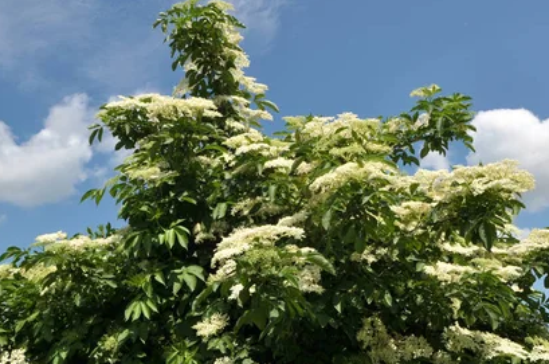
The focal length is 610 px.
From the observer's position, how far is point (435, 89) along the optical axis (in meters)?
4.21

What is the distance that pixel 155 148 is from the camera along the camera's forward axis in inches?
169

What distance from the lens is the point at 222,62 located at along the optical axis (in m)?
5.63

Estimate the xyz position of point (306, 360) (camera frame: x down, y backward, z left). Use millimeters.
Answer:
(1076, -3674, -194)

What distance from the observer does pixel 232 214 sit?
13.6 feet

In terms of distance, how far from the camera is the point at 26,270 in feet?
13.9

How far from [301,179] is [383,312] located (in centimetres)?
99

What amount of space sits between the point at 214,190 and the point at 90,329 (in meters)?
1.28

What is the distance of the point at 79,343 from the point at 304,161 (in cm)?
182

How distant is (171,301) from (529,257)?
2665 millimetres

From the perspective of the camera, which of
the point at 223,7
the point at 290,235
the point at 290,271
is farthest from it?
the point at 223,7

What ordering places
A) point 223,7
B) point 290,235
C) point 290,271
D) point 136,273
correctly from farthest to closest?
point 223,7 → point 136,273 → point 290,235 → point 290,271

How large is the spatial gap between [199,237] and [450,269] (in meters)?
1.70

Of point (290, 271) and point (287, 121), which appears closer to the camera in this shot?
point (290, 271)

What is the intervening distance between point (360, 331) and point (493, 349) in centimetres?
85

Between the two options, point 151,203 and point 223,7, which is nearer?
point 151,203

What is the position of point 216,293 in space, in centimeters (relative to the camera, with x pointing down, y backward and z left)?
(72, -396, 37)

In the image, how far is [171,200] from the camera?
14.2 feet

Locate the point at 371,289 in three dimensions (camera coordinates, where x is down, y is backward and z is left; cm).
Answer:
(60, -341, -54)

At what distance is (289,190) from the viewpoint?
12.8 feet

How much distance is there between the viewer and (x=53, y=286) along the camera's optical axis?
171 inches

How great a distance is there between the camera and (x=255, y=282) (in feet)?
9.09
